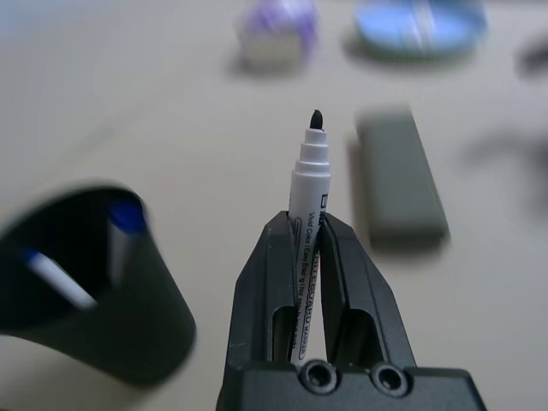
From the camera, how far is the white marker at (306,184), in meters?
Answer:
Approx. 0.113 m
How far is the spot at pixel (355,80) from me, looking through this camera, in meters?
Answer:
Approx. 0.501 m
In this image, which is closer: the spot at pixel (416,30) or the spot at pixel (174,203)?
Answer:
The spot at pixel (174,203)
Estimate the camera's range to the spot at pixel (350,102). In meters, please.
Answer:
Approx. 0.455 m
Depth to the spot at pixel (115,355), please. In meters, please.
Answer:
Approx. 0.182 m
